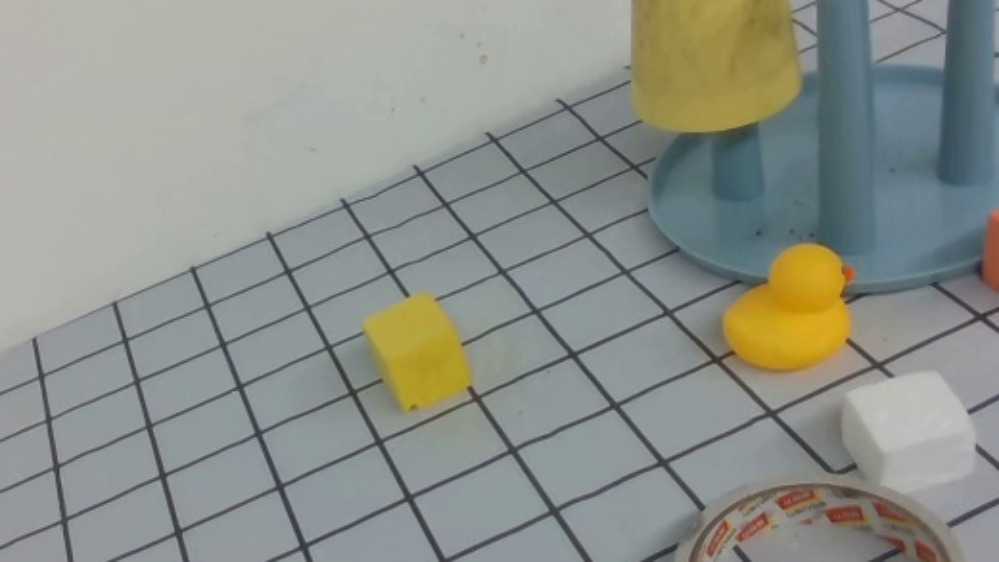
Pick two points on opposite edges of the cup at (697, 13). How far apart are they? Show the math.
Physical span ≈ 6.7 cm
Edges: (632, 21), (788, 3)
Apparent span = sqrt((788 - 632)^2 + (21 - 3)^2) = 157 px
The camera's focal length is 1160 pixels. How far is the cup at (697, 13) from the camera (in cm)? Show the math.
Distance from the camera = focal length * physical span / apparent span = 1160 * 6.7 / 157 = 49.5 cm
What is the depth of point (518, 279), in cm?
58.9
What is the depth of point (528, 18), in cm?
69.3
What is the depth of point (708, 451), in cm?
46.5
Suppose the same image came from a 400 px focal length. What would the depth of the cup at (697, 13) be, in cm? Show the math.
Distance from the camera = focal length * physical span / apparent span = 400 * 6.7 / 157 = 17.1 cm
